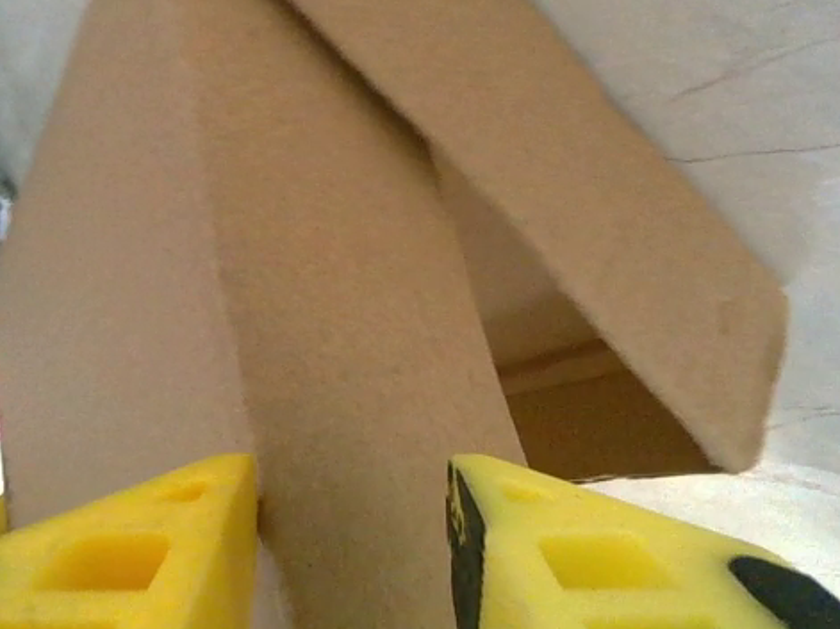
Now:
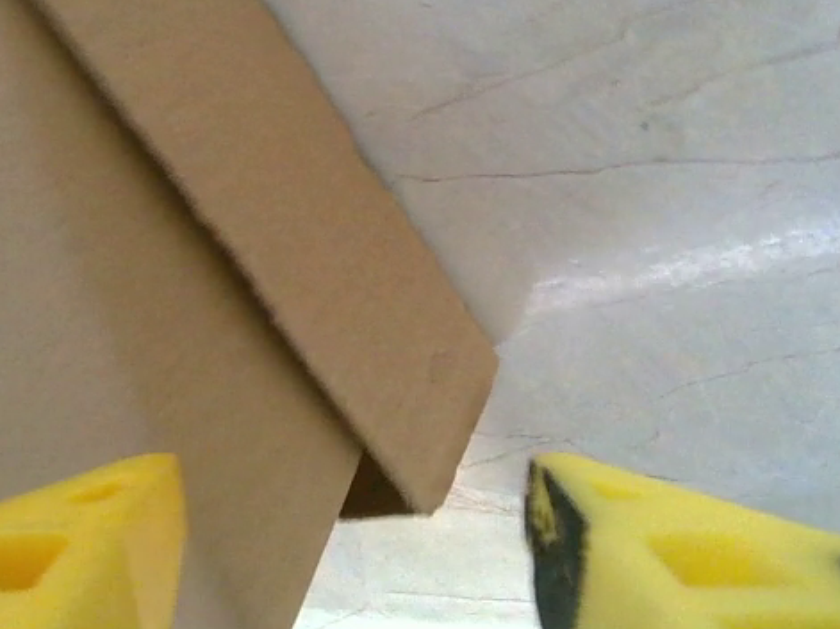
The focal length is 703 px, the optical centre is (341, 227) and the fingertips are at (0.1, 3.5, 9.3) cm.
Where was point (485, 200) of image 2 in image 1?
[766, 175]
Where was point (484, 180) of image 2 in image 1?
[763, 157]
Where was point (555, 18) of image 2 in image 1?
out of view
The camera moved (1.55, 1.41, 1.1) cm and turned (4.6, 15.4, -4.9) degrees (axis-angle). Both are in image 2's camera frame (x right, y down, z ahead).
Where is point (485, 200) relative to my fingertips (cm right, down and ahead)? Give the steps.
Match in image 1: (766, 175)
Lens distortion: small
Corrected for the turn = (766, 175) rotated by (-4.6, -15.4, 4.9) degrees = (539, 259)
Parallax in y = 259 - 200 = 59 px
Pixels from centre = 259 - 227 = 32 px
Depth = (focal length * move down - pixels from centre * move ahead) / parallax = (703 * 1.41 - 32 * 1.1) / 59 = (991.23 - 35.2) / 59 = 956.03 / 59 = 16.2 cm
Right of the camera = (x - centre x) * depth / focal length = (485 - 341) * 16.2 / 703 = 3.3 cm
Down from the camera = (y - centre y) * depth / focal length = (200 - 227) * 16.2 / 703 = -0.6 cm
Offset = (right, down, depth) - fingertips = (3.3, -0.6, 16.2) - (0.1, 3.5, 9.3) = (3.2, -4.1, 6.9) cm
If I closed now, would that point be between the fingertips? no
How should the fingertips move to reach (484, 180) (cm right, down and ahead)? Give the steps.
Match in image 1: (763, 157)
Lens distortion: small
Corrected for the turn = (763, 157) rotated by (-4.6, -15.4, 4.9) degrees = (538, 243)
Parallax in y = 243 - 180 = 63 px
Pixels from centre = 243 - 227 = 16 px
Depth = (focal length * move down - pixels from centre * move ahead) / parallax = (703 * 1.41 - 16 * 1.1) / 63 = (991.23 - 17.6) / 63 = 973.63 / 63 = 15.5 cm
Right of the camera = (x - centre x) * depth / focal length = (484 - 341) * 15.5 / 703 = 3.2 cm
Down from the camera = (y - centre y) * depth / focal length = (180 - 227) * 15.5 / 703 = -1.0 cm
Offset = (right, down, depth) - fingertips = (3.2, -1.0, 15.5) - (0.1, 3.5, 9.3) = (3.1, -4.5, 6.2) cm
If I closed now, would that point be between the fingertips? no
